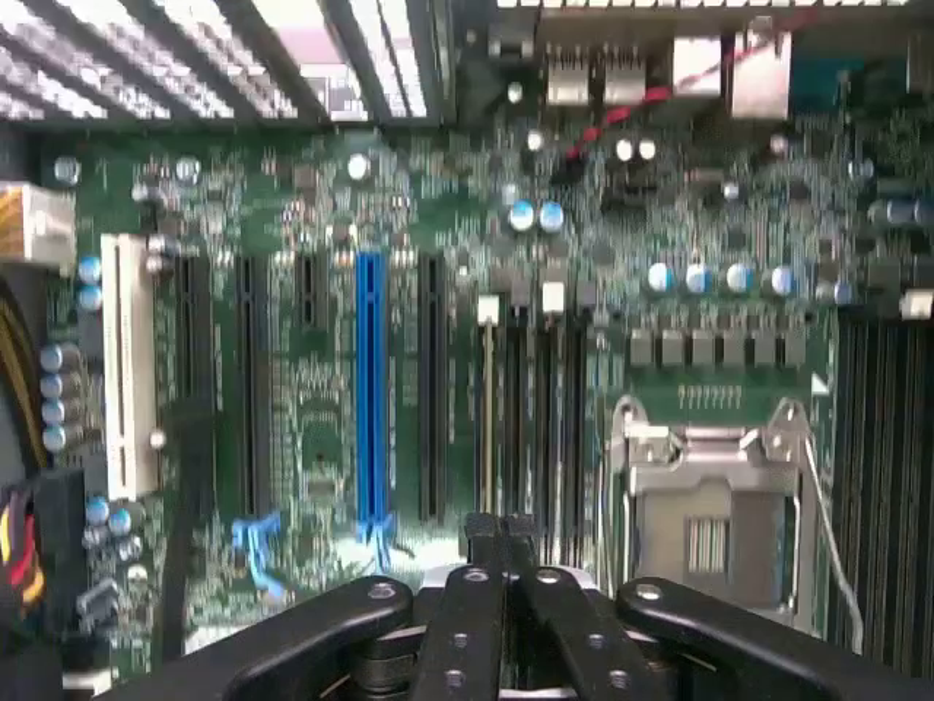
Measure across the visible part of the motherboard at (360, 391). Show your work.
Physical size ≈ 26.7 cm
Endpoints: (61, 410), (834, 363)
Size in the image = √((834 − 61)² + (410 − 363)²) = 774 px
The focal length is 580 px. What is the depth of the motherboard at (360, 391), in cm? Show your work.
Depth = focal length × physical size / size in the image = 580 × 26.7 / 774 = 20.0 cm
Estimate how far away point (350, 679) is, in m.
0.095
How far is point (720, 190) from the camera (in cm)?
19.4
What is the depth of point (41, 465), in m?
0.198
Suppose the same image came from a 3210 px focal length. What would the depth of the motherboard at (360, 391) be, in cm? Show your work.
Depth = focal length × physical size / size in the image = 3210 × 26.7 / 774 = 110.7 cm
